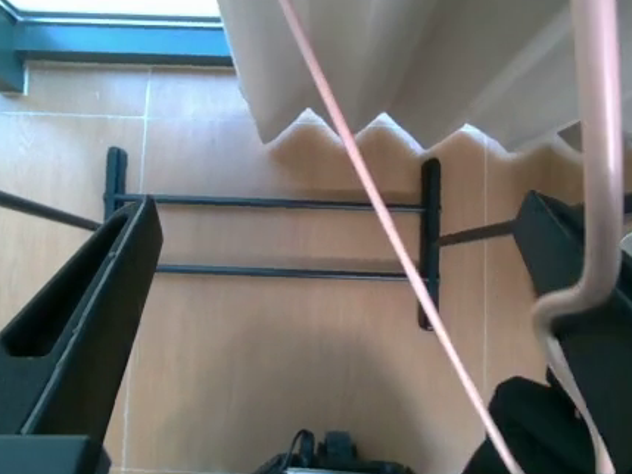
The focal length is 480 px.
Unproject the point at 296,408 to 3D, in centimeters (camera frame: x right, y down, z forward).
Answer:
(-4.4, 38.8, 108.4)

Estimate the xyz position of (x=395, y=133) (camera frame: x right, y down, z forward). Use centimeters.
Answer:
(19.1, -25.1, 115.3)

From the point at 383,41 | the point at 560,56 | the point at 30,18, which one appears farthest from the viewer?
the point at 30,18

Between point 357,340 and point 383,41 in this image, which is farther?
point 357,340

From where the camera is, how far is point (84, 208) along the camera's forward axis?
109.5 cm

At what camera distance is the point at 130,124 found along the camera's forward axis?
1.116 metres

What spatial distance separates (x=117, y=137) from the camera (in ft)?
3.649

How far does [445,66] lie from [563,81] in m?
0.216

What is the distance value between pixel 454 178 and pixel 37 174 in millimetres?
984

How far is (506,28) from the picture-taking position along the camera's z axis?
23.83 inches

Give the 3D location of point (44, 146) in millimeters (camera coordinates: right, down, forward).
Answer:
(-639, -214, 1104)

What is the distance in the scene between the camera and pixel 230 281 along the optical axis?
1102 mm

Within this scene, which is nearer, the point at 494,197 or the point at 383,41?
the point at 383,41

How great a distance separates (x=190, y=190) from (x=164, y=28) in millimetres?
376

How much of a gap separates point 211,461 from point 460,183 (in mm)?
861

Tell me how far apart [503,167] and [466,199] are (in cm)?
12.3

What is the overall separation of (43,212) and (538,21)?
0.771m

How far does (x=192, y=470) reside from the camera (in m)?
1.070

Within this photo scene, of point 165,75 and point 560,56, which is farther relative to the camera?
point 165,75

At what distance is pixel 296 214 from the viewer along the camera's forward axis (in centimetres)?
112.4

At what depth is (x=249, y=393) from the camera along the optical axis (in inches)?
42.66

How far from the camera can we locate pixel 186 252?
1.102 metres

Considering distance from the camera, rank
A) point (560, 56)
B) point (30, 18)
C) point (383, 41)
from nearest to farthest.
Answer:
point (383, 41)
point (560, 56)
point (30, 18)
